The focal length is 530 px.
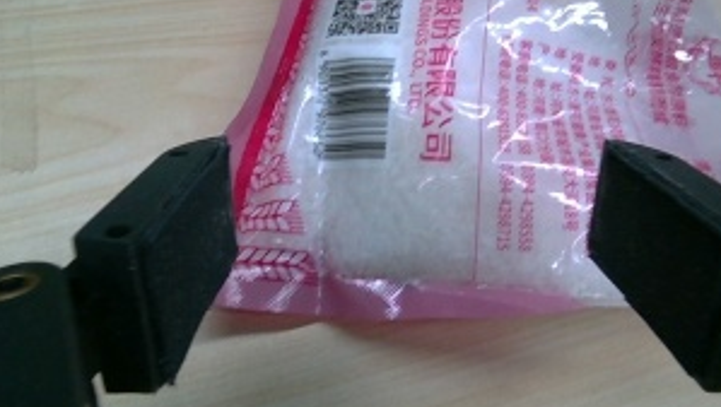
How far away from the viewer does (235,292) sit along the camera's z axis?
13.5 cm

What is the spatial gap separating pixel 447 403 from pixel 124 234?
0.095m

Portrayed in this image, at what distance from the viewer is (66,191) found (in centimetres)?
15.0

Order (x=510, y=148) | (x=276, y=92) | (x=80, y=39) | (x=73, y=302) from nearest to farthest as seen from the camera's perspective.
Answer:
(x=73, y=302), (x=510, y=148), (x=276, y=92), (x=80, y=39)

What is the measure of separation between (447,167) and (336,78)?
4.0 cm

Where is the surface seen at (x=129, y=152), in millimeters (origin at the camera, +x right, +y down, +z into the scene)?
(-69, -15, 158)

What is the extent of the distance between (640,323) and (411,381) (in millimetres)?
70

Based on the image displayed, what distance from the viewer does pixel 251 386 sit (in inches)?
5.22

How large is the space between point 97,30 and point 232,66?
0.048m

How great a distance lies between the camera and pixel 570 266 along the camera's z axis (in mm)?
125

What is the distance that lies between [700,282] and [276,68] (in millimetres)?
121

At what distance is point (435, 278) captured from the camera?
0.131 metres

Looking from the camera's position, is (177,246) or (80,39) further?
(80,39)

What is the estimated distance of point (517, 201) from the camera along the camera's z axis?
0.418 ft

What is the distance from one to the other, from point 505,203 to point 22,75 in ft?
0.500

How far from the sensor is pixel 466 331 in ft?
0.473

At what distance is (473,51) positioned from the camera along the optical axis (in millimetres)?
136

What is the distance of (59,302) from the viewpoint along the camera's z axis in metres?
0.066

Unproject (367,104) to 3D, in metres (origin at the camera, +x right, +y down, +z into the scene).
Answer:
(0.002, -0.026, 0.138)

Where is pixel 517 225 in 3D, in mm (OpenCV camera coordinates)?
(38, 5, 127)

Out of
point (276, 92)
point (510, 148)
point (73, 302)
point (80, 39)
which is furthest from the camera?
point (80, 39)

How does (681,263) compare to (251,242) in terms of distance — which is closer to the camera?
(681,263)
